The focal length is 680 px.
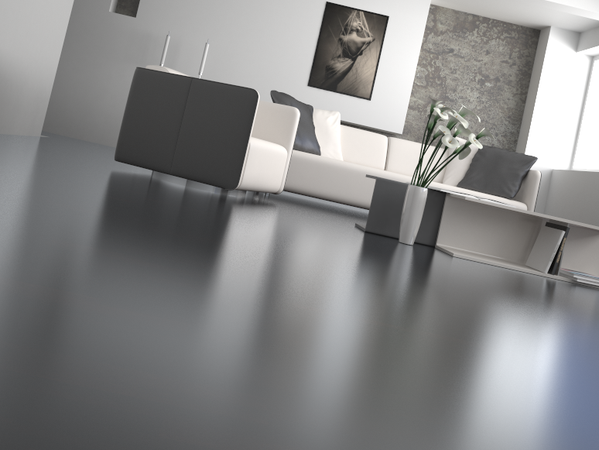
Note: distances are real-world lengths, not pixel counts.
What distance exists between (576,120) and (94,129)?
5.54 meters

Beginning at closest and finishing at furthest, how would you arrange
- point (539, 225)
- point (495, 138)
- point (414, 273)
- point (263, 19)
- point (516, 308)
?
1. point (516, 308)
2. point (414, 273)
3. point (539, 225)
4. point (263, 19)
5. point (495, 138)

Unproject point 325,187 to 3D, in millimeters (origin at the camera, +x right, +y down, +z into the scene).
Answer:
(201, -296, 5324)

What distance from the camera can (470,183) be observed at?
579cm

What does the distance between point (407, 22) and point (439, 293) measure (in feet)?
20.1

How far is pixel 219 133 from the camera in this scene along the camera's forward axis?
158 inches

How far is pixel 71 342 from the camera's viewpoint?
0.92m

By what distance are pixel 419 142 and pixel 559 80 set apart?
176 cm

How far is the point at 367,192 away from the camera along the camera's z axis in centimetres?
537

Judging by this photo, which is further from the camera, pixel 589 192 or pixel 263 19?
pixel 263 19

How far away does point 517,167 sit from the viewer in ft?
18.6

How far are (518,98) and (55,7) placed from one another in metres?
5.39

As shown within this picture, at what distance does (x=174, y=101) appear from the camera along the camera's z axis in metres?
4.10

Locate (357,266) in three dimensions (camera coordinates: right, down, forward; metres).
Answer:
(0.20, 0.13, 2.35)

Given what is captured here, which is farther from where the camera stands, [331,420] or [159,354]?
[159,354]

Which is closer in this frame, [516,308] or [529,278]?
[516,308]

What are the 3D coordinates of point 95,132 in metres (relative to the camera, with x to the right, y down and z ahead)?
(-2.29, -1.02, 7.53)

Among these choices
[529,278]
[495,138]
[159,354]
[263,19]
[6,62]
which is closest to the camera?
[159,354]

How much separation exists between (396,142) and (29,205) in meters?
4.42

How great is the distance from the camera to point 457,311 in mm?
1902

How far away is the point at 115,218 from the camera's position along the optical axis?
2.14m

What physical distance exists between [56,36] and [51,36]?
0.41ft

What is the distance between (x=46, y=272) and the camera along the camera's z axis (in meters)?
1.25
